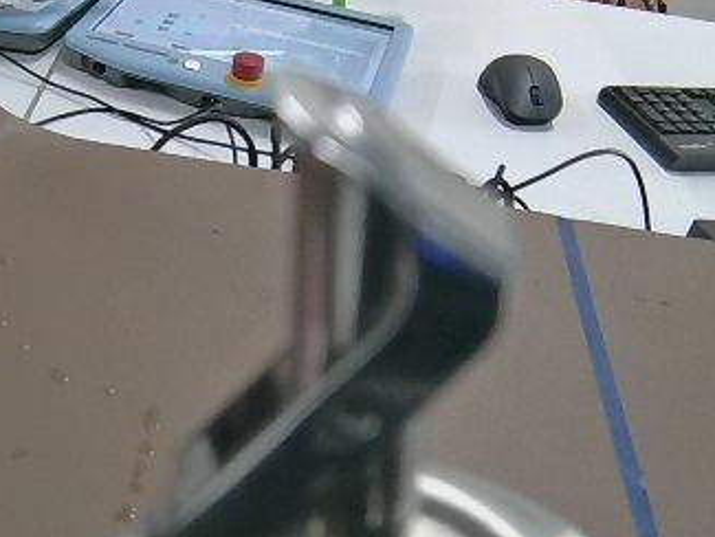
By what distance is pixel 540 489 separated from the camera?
47.1 cm

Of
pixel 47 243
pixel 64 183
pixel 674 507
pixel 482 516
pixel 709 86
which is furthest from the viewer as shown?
pixel 709 86

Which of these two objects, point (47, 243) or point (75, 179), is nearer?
point (47, 243)

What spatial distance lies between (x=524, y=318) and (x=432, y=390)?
1.460ft

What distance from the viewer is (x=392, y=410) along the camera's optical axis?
0.461ft

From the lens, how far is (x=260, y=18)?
1017mm

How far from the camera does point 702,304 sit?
2.044ft

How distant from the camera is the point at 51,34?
925mm

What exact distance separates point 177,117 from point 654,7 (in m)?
0.837

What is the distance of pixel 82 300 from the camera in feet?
1.669

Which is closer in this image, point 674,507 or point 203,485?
point 203,485

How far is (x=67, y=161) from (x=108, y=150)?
0.030 metres

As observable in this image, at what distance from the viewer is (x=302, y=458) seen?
144 millimetres

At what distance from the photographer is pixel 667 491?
1.601 feet

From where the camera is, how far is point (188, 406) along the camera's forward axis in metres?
0.464

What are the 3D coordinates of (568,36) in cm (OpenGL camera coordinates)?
(23.3, 25.9, -120.3)

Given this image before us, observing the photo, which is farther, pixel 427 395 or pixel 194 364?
pixel 194 364

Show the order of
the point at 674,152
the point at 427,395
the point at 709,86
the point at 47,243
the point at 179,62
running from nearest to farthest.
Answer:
the point at 427,395, the point at 47,243, the point at 179,62, the point at 674,152, the point at 709,86

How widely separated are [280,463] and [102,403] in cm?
32.8

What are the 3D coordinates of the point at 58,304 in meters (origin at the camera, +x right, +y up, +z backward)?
(-0.151, -0.018, -0.502)

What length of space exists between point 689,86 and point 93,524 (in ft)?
3.042

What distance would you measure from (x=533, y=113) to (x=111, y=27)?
0.403m

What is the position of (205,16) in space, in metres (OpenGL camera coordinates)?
(-0.148, 0.244, -0.996)
